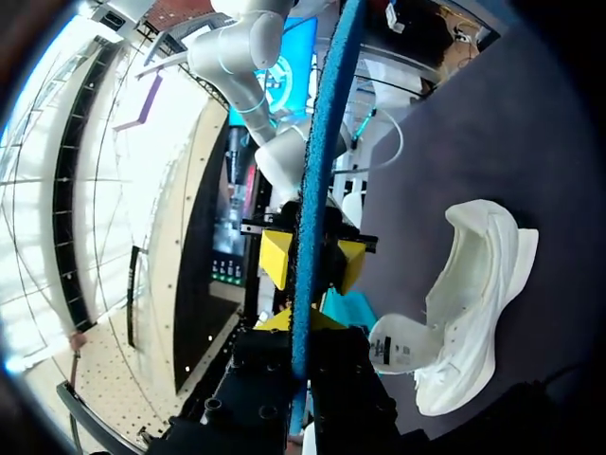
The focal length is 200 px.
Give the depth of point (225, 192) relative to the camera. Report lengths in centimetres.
Roughly 577.1 cm

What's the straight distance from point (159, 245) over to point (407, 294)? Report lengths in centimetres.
Roughly 569.7 cm

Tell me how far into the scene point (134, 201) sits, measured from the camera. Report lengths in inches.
Roughly 141.3 in

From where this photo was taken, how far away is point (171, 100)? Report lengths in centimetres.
Roughly 330.4 cm

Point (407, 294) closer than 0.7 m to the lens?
Yes

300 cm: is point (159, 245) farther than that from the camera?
Yes

